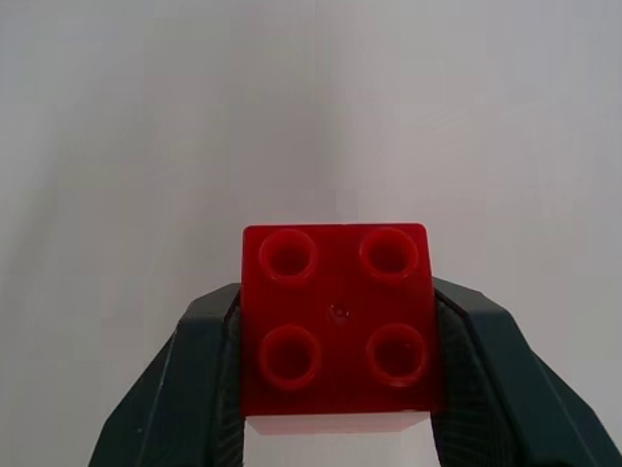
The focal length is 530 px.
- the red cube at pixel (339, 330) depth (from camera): 8 cm
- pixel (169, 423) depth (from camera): 6 cm
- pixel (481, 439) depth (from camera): 6 cm
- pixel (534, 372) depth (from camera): 6 cm
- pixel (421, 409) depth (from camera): 8 cm
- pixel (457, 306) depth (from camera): 8 cm
